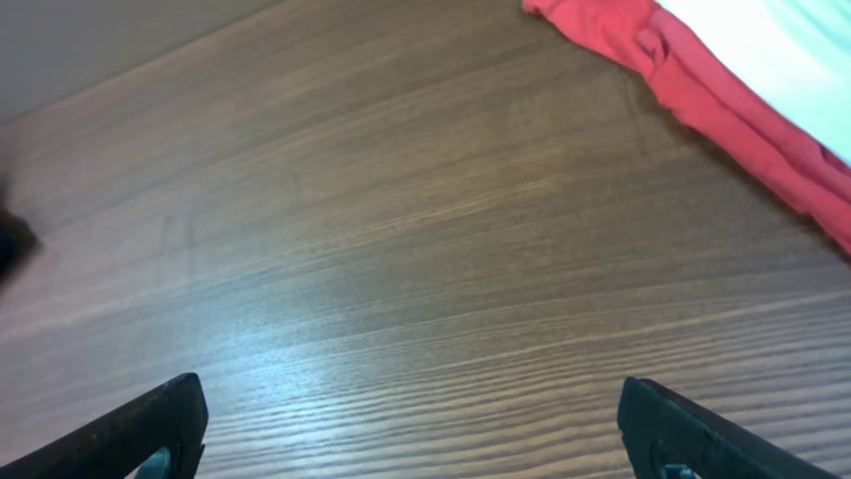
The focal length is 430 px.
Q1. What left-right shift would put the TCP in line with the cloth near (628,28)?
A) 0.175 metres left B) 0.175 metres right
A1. B

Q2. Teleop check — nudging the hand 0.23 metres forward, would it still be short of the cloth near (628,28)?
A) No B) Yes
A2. B

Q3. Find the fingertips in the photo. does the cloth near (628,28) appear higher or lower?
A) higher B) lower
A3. A

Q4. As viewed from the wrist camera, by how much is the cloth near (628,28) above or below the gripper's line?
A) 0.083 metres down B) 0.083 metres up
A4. B

